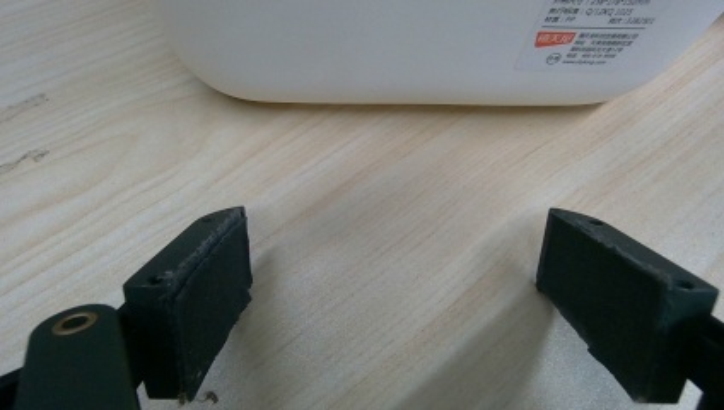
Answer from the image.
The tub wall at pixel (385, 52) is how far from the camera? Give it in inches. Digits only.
5.2
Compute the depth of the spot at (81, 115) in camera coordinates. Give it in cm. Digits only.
16.3
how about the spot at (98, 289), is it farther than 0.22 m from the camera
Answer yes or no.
no
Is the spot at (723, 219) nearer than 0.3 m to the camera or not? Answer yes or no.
yes
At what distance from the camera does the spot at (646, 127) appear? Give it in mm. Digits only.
165
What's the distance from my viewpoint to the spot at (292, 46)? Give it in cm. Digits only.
12.9
